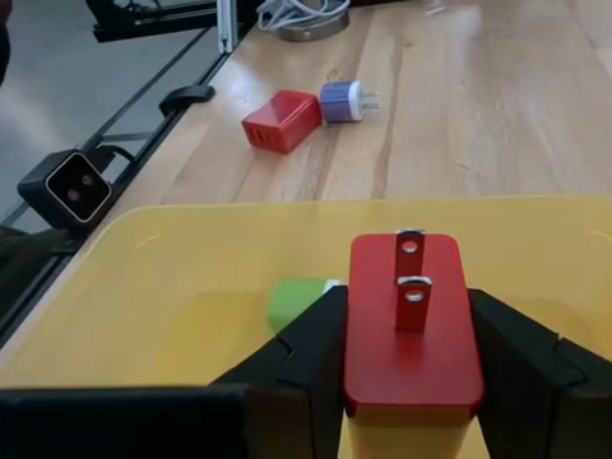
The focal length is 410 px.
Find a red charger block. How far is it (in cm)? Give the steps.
Location: (281, 123)
Endpoints: (253, 145), (315, 96)
Size in the image = sqrt((315 - 253)^2 + (145 - 96)^2) = 79 px
Real size: about 6.9 cm
Depth = focal length * real size / size in the image = 410 * 6.9 / 79 = 35.8 cm
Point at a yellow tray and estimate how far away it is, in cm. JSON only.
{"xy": [153, 319], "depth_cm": 23.7}
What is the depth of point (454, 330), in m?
0.087
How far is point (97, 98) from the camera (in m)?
2.599
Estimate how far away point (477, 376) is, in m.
0.079
